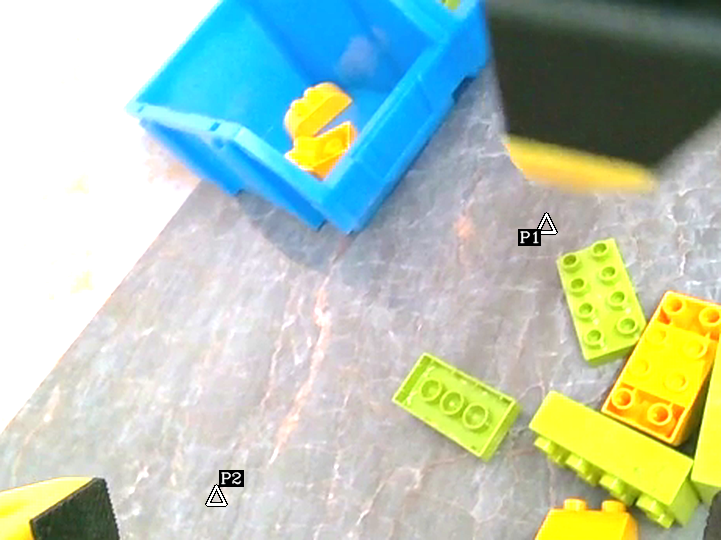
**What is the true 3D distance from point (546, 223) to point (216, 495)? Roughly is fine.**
258 mm or so.

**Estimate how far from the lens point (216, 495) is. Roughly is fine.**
It's roughly 379 mm from the lens.

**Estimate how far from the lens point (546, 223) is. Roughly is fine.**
352 mm, roughly.

